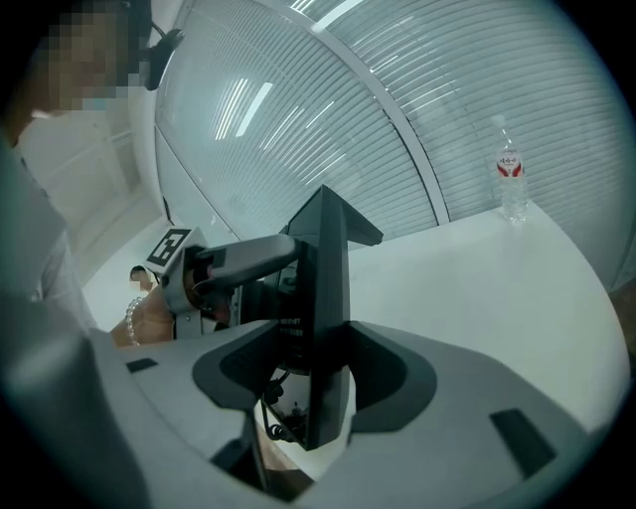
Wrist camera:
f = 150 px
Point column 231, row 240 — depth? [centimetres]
108.6 centimetres
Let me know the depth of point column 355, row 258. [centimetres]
53.9 centimetres
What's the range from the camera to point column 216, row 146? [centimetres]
57.3 centimetres
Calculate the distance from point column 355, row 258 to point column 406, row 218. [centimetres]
22.8 centimetres
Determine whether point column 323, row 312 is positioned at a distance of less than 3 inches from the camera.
Nope
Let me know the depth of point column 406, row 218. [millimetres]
450 millimetres
